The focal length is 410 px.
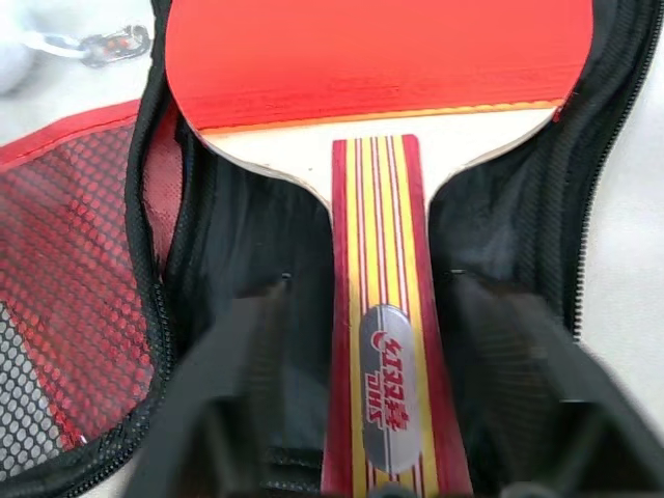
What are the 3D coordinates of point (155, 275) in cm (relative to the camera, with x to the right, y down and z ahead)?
(-5.3, 0.8, 12.6)

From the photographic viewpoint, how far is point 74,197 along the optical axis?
0.459ft

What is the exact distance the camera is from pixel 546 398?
0.06 m

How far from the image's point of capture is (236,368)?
0.210 ft

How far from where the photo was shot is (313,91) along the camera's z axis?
13.2 cm

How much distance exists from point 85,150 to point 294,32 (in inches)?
3.33

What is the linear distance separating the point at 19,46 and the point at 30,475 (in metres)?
0.17

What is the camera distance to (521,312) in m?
0.07

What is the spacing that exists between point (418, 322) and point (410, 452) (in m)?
0.03

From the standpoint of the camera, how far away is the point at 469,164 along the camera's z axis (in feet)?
0.37

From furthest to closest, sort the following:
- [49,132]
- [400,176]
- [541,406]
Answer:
1. [49,132]
2. [400,176]
3. [541,406]

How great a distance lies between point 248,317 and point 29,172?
0.12 meters

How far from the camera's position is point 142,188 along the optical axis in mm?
137

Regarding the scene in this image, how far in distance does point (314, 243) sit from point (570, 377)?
85mm

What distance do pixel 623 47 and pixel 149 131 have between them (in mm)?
168

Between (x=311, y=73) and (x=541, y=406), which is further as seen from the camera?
(x=311, y=73)

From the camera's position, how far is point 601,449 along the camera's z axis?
0.06m

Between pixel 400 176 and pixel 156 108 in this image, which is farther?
pixel 156 108

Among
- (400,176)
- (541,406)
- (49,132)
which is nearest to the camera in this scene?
(541,406)

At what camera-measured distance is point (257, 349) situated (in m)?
0.07

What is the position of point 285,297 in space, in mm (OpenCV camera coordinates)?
(-9, 10, 87)

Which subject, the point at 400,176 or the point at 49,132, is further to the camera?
the point at 49,132

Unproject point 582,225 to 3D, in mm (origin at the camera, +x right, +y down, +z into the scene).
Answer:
(78, -7, 123)
